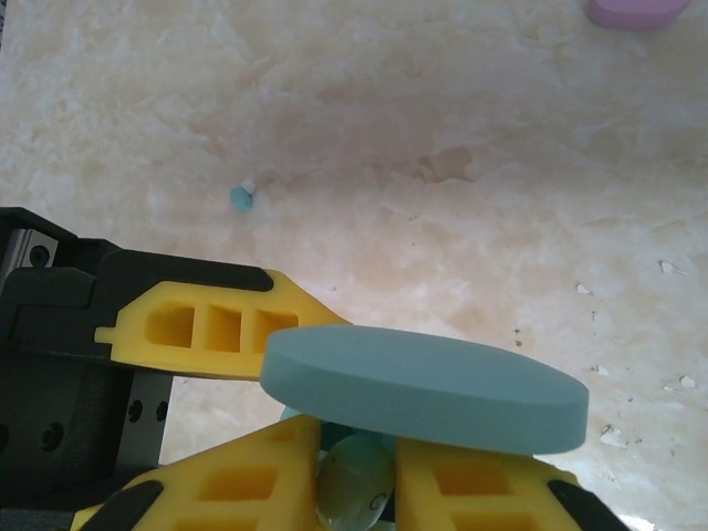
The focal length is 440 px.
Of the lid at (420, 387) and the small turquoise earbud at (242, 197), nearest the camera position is the lid.
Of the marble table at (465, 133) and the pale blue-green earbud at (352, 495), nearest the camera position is the pale blue-green earbud.
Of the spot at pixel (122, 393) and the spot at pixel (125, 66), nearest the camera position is the spot at pixel (122, 393).
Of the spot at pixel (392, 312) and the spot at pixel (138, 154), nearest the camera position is the spot at pixel (392, 312).
